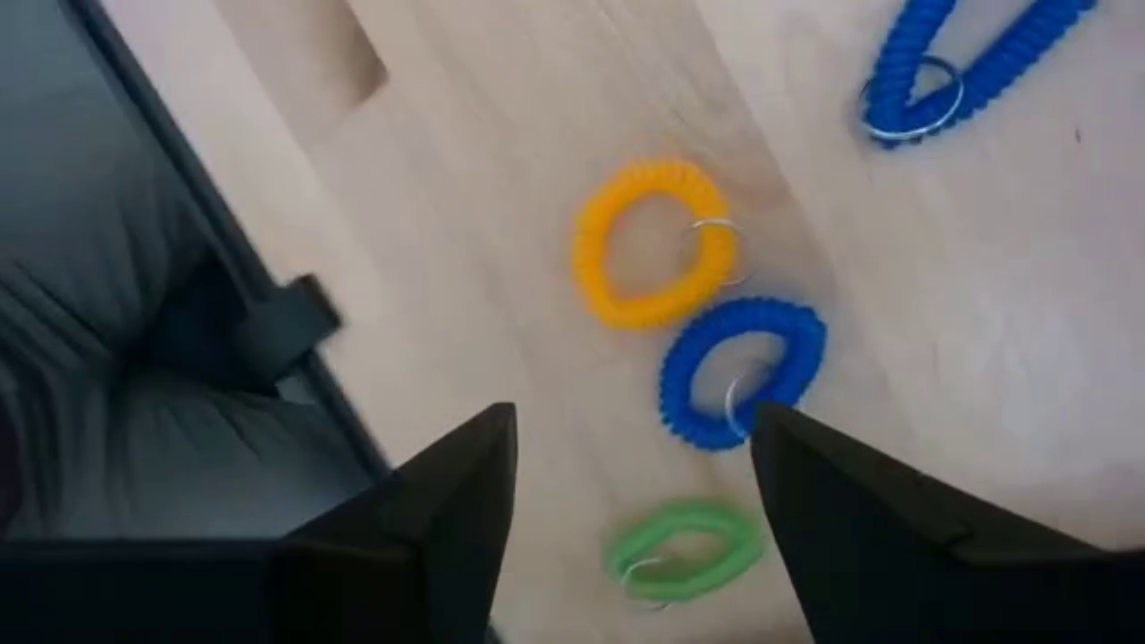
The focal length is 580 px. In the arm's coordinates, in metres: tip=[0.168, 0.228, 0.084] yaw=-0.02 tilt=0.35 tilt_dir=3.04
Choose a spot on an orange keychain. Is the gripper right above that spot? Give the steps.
Orange keychain: at (646, 242)
Where the gripper would land: (692, 312)
Gap right in the picture ≈ -0.015 m
Gap up in the picture ≈ 0.020 m
Picture right, in the arm's axes = (cos(yaw), sin(yaw)) = (cos(-0.02), sin(-0.02)) = (1.000, -0.020)
Picture up, in the arm's axes = (-sin(yaw), cos(yaw)) = (0.020, 1.000)
Move = gap right × picture right + gap up × picture up = -0.015 × (1.000, -0.020) + 0.020 × (0.020, 1.000) = (-0.015, 0.020) m
New position = tip + move = (0.168, 0.228) + (-0.015, 0.020) = (0.153, 0.248) m
Length of the move = √((-0.015)² + 0.020²) = 0.025 m
Lined up (within 0.02 m)? 0.025 ≥ 0.02, so no
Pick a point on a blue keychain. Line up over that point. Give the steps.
Blue keychain: at (741, 372)
Where the gripper would land: (692, 312)
Gap right in the picture ≈ 0.016 m
Gap up in the picture ≈ -0.019 m
Picture right, in the arm's axes = (cos(yaw), sin(yaw)) = (cos(-0.02), sin(-0.02)) = (1.000, -0.020)
Picture up, in the arm's axes = (-sin(yaw), cos(yaw)) = (0.020, 1.000)
Move = gap right × picture right + gap up × picture up = 0.016 × (1.000, -0.020) + (-0.019) × (0.020, 1.000) = (0.016, -0.019) m
New position = tip + move = (0.168, 0.228) + (0.016, -0.019) = (0.184, 0.209) m
Length of the move = √(0.016² + (-0.019)²) = 0.025 m
Lined up before the move (within 0.02 m)? 0.025 ≥ 0.02, so no
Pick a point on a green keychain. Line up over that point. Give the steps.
Green keychain: at (682, 548)
Where the gripper would land: (692, 312)
Gap right in the picture ≈ 0.003 m
Gap up in the picture ≈ -0.087 m
Picture right, in the arm's axes = (cos(yaw), sin(yaw)) = (cos(-0.02), sin(-0.02)) = (1.000, -0.020)
Picture up, in the arm's axes = (-sin(yaw), cos(yaw)) = (0.020, 1.000)
Move = gap right × picture right + gap up × picture up = 0.003 × (1.000, -0.020) + (-0.087) × (0.020, 1.000) = (0.001, -0.087) m
New position = tip + move = (0.168, 0.228) + (0.001, -0.087) = (0.169, 0.141) m
Length of the move = √(0.001² + (-0.087)²) = 0.087 m
Lined up before the move (within 0.02 m)? 0.087 ≥ 0.02, so no
